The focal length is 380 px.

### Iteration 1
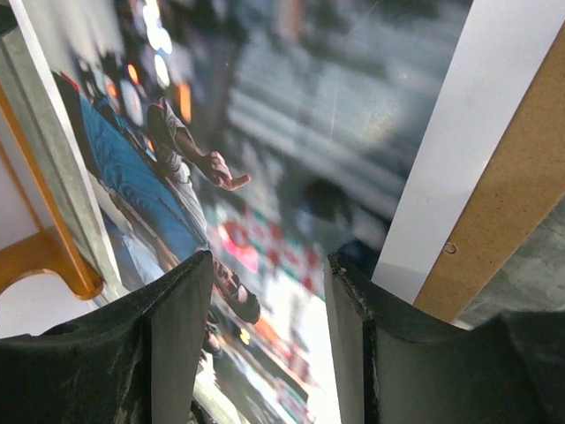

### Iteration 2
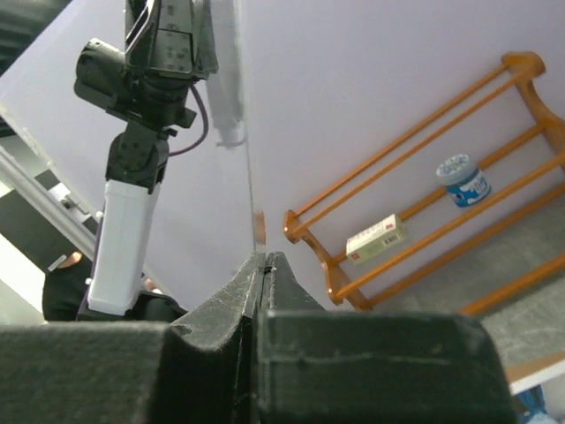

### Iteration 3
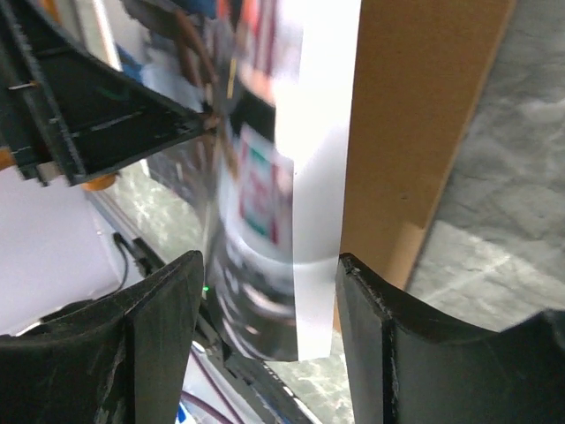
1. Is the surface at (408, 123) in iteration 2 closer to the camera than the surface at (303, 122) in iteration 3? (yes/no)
no
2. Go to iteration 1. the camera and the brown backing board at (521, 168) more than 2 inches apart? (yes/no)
yes

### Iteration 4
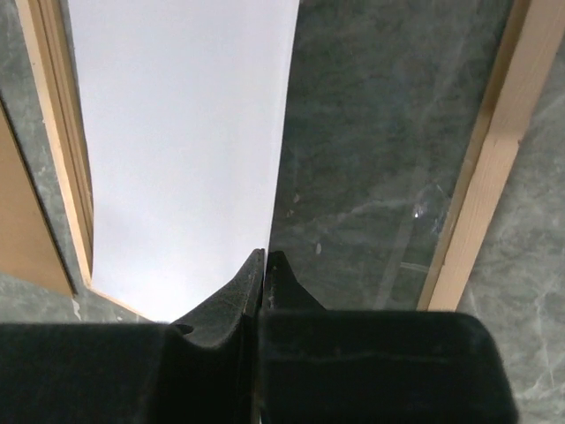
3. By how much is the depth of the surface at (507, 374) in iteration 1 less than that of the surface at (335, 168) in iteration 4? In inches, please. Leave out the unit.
7.9
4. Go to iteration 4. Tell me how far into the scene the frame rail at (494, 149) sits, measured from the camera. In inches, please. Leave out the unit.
7.0
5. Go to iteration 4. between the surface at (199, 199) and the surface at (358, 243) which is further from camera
surface at (199, 199)
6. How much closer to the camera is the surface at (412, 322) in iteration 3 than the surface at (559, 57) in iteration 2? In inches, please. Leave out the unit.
23.2
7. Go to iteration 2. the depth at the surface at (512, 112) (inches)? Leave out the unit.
27.4
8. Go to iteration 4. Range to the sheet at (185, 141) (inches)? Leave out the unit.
11.0
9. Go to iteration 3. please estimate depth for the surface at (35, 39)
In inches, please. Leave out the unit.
6.9
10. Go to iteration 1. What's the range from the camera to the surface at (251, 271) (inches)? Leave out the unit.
8.1
